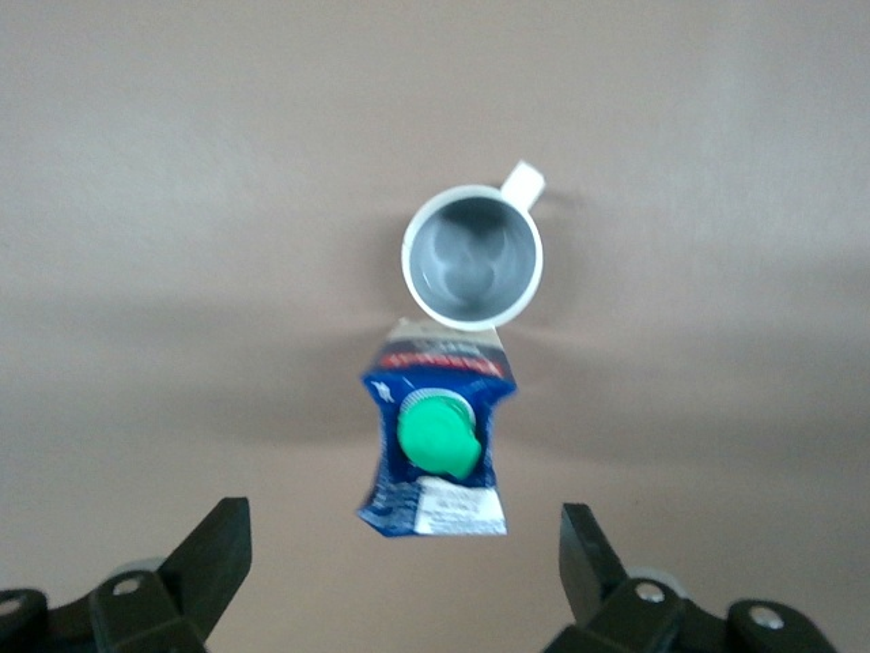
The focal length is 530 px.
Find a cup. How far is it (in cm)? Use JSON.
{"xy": [472, 257], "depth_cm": 40.4}
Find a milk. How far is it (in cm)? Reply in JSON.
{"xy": [438, 446], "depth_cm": 23.7}
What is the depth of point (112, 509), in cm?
44.8
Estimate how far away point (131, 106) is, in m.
0.399
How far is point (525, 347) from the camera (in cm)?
41.2
